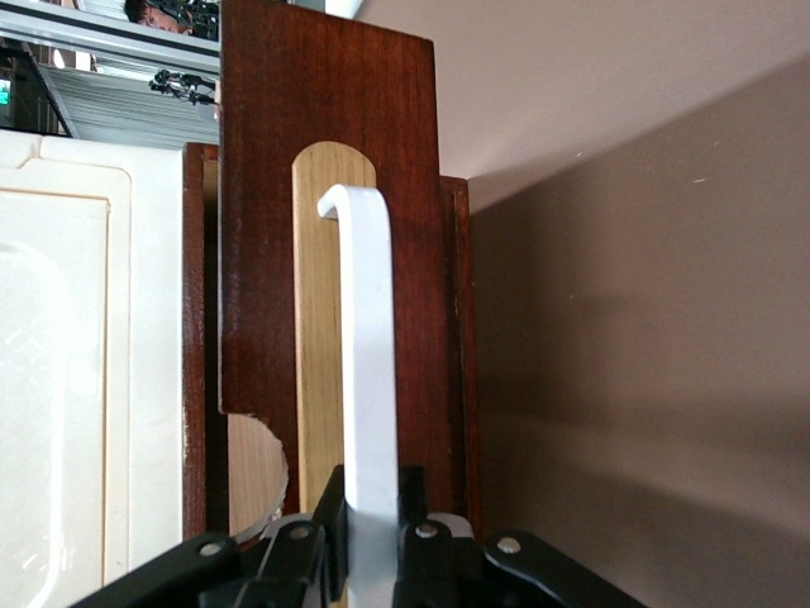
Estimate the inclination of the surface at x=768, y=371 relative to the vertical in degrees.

About 90°.

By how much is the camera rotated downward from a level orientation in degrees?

About 25°.

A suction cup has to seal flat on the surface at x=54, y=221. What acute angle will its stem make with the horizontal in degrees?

About 3°.

